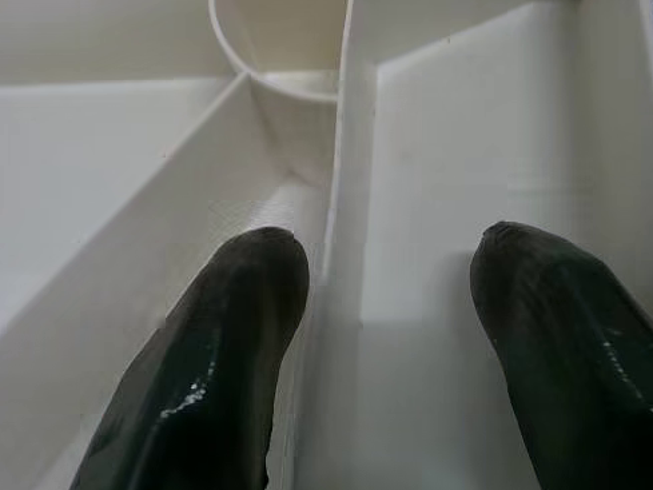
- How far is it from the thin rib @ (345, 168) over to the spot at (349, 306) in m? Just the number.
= 0.029
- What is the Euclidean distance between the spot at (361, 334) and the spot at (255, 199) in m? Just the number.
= 0.047
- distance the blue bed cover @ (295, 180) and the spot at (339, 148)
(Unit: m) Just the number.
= not in the image
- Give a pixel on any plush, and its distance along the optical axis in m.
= plush not visible
